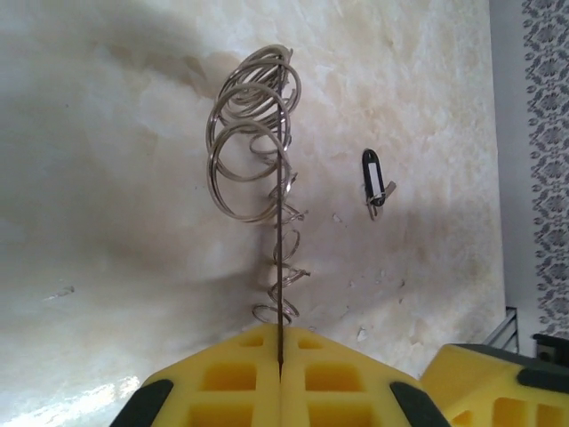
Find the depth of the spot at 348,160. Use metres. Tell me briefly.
0.274 metres, roughly.
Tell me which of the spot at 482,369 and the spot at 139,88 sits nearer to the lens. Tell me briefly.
the spot at 482,369
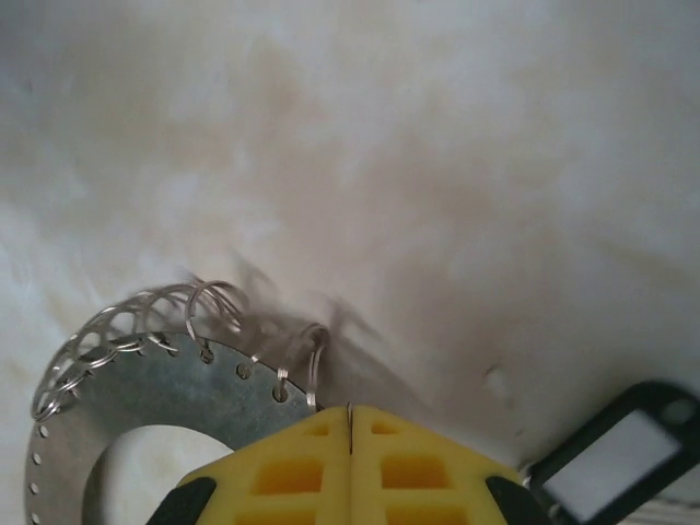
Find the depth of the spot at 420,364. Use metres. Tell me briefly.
0.119 metres, roughly.
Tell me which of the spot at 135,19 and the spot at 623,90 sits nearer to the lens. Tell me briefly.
the spot at 623,90
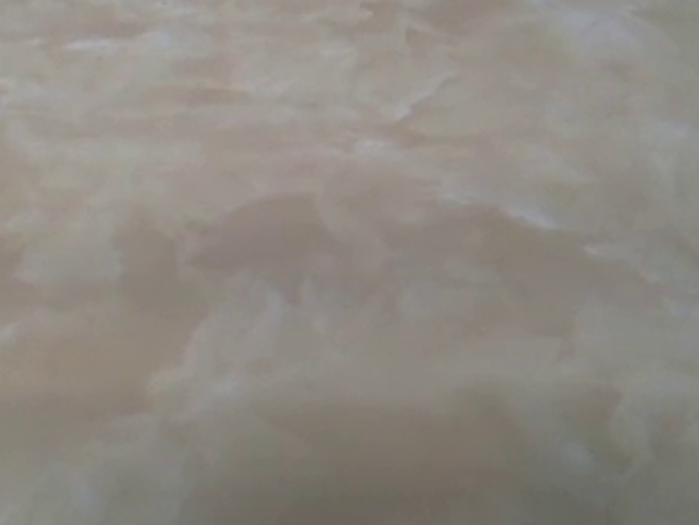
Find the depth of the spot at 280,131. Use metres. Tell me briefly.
0.268 metres, roughly.
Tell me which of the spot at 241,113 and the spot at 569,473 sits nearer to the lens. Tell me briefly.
the spot at 569,473
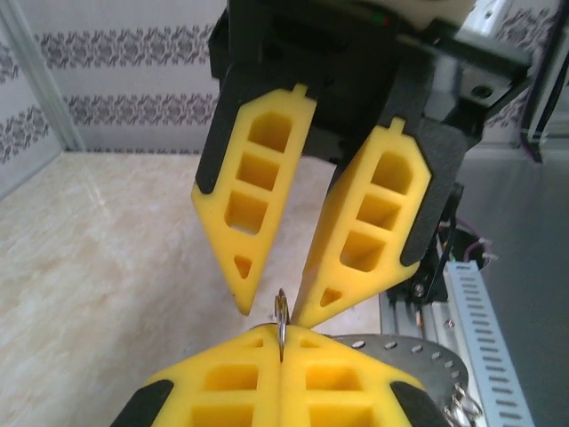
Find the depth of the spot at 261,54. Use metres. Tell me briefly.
0.105 metres, roughly.
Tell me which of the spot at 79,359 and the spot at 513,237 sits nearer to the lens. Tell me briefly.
the spot at 79,359
